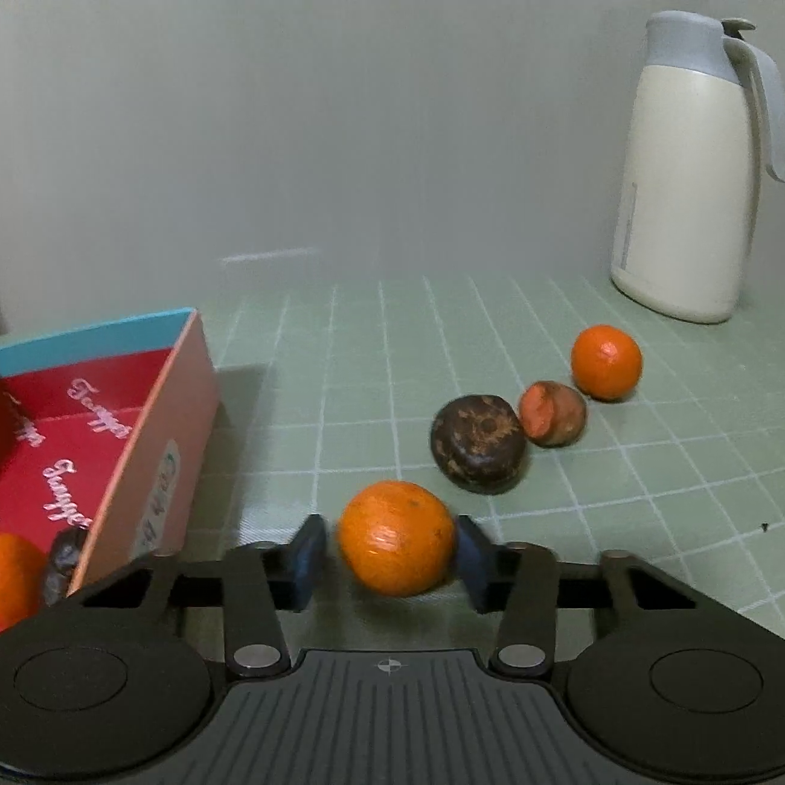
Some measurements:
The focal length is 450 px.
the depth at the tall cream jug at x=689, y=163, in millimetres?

Roughly 237 mm.

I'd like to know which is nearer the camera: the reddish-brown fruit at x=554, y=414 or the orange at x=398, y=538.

The orange.

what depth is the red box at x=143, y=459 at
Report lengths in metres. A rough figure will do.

Roughly 0.13 m.

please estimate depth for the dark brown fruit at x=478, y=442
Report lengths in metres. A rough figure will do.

Roughly 0.18 m.

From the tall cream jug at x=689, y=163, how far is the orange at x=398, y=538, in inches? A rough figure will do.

Roughly 13 in.

